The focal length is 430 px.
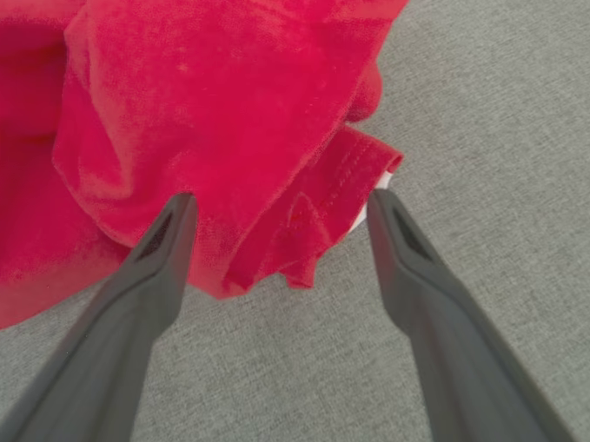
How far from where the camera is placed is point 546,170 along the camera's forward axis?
0.175m

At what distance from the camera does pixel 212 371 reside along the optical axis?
0.501 feet

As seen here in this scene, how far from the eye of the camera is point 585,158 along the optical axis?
0.582 ft

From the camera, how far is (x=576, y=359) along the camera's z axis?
152 millimetres
